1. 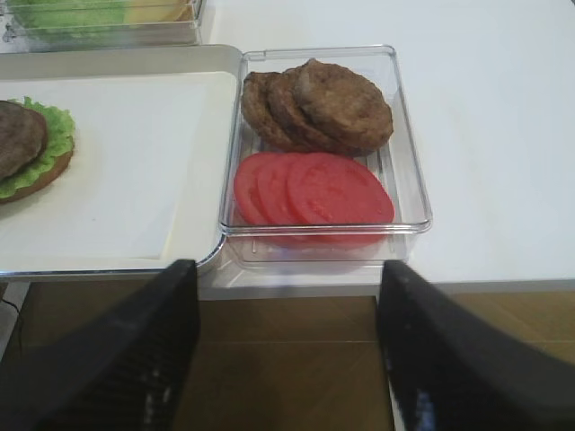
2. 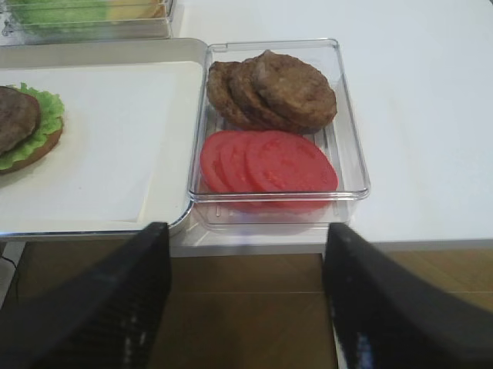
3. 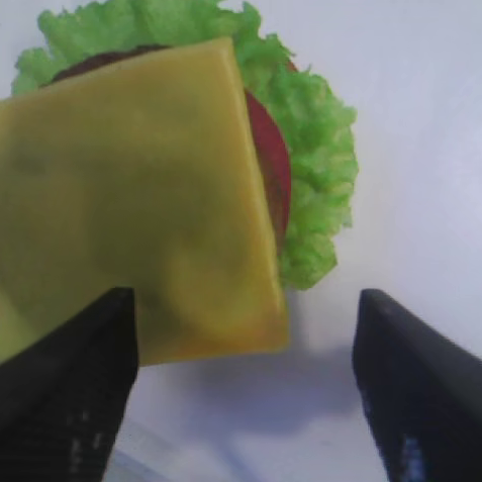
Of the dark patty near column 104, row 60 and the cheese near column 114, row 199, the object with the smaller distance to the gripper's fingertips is the cheese.
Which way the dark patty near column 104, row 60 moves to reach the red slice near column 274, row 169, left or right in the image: right.
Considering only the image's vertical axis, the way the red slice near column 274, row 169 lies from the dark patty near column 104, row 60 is down.
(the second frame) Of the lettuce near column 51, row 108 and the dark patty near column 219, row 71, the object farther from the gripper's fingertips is the lettuce.
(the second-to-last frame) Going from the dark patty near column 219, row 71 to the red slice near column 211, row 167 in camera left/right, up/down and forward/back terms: 0.3cm left, 9.3cm down and 5.6cm back.
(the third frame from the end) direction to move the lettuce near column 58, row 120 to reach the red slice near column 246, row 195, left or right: right
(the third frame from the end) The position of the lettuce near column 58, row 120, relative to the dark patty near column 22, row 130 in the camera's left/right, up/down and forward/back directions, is 0.5cm right, 1.5cm up and 4.3cm forward.
